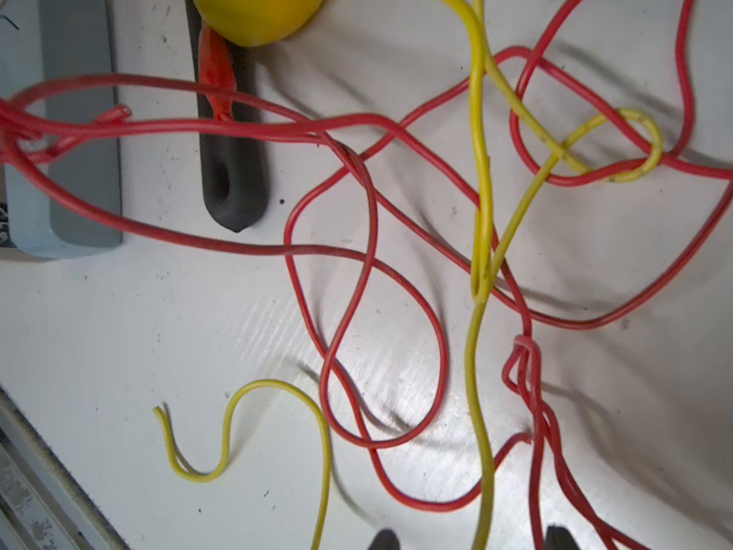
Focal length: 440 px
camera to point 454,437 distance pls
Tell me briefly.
16.1 centimetres.
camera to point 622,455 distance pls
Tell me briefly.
12.8 centimetres.
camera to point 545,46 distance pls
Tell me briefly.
14.8 centimetres.
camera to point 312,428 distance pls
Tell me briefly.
19.6 centimetres.
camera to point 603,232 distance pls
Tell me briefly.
13.6 centimetres.
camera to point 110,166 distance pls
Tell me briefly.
26.7 centimetres.
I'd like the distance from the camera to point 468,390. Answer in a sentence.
Its depth is about 12.6 centimetres.
